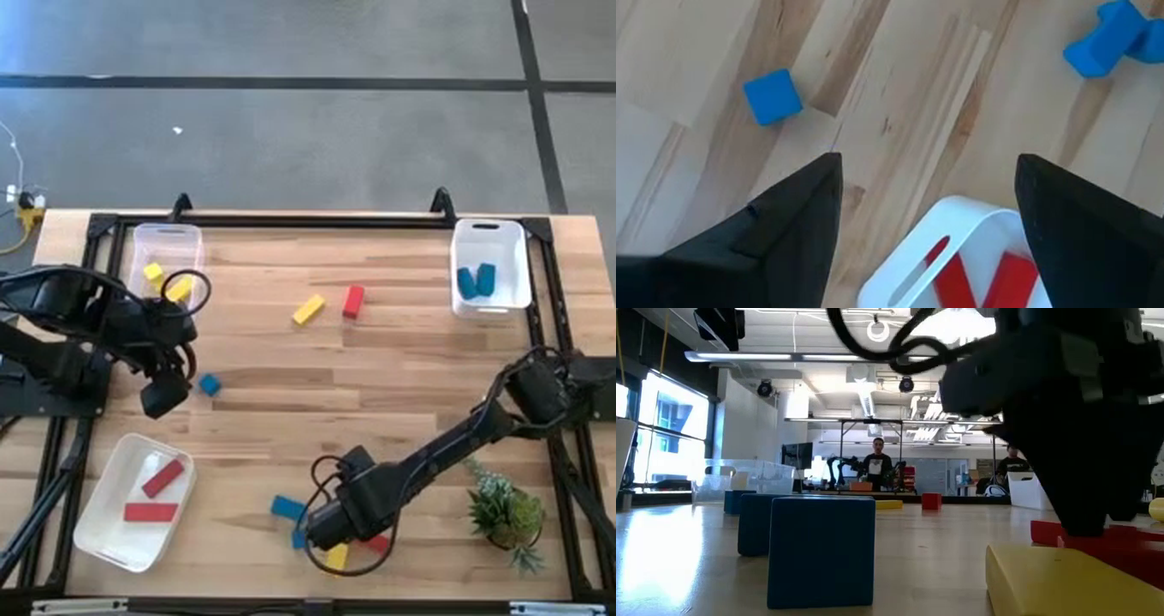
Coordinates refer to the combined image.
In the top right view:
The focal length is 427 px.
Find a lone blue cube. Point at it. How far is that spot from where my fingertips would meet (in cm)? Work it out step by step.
Where the fingertips would meet: pixel (937, 176), depth ≈ 11.0 cm
Lone blue cube: pixel (773, 96), depth ≈ 28.6 cm
Ahead = object depth - fingertip depth = 28.6 - 11.0 = 17.6 cm
Right of the fingertips ≈ -9.4 cm
Down from the fingertips ≈ -2.2 cm
Distance = √(ahead² + right² + down²) = √(17.6² + (-9.4)² + (-2.2)²) = 20.1 cm
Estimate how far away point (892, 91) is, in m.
0.331
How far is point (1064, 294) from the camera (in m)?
0.084
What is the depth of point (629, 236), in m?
0.285
